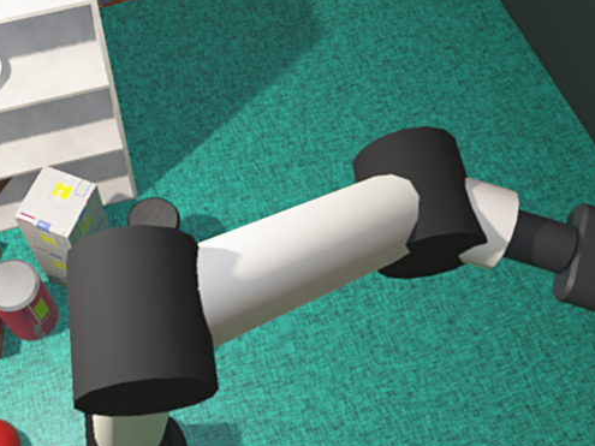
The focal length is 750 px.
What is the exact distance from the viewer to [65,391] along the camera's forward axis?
91.9 cm

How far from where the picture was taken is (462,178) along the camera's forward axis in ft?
2.01

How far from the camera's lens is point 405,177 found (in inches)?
23.58

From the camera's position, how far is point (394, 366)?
3.204ft

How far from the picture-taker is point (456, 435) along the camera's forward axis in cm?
94.4

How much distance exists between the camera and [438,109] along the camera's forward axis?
3.816 ft

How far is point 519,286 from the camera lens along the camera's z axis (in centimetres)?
104.4

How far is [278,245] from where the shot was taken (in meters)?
0.50

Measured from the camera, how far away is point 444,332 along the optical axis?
1.00 meters
